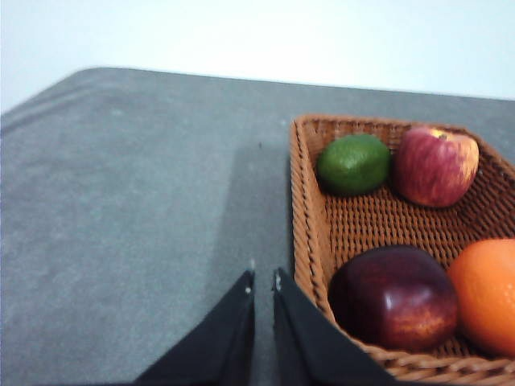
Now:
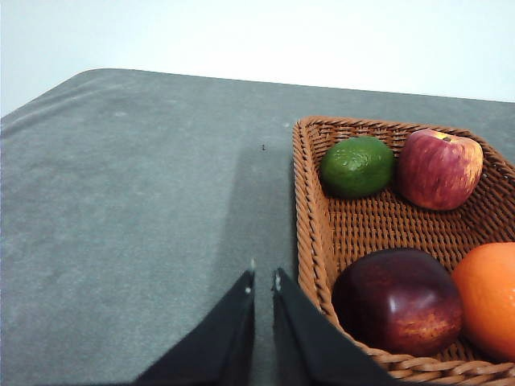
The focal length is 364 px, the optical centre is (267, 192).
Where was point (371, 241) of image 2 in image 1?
[367, 238]
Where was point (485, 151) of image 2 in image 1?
[481, 148]
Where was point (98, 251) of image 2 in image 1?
[94, 250]
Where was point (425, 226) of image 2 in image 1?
[421, 223]
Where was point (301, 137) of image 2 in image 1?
[298, 135]
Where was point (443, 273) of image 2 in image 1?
[439, 269]
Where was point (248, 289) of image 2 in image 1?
on the gripper
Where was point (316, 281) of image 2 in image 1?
[312, 278]
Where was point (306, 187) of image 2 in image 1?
[302, 185]
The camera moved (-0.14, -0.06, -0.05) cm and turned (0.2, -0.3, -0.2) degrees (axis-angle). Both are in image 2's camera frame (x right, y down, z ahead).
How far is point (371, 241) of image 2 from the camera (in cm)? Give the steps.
In image 1: (367, 238)
Lens distortion: small
Corrected for the turn = (367, 238) rotated by (-0.2, 0.3, 0.2) degrees = (369, 240)
Parallax in x = 369 - 371 = -2 px, too small to triangulate
Depth ≈ 31.0 cm
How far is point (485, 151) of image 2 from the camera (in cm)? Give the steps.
In image 1: (481, 148)
Lens distortion: small
Corrected for the turn = (481, 148) rotated by (-0.2, 0.3, 0.2) degrees = (484, 150)
Parallax in x = 484 - 485 = -1 px, too small to triangulate
Depth ≈ 35.8 cm
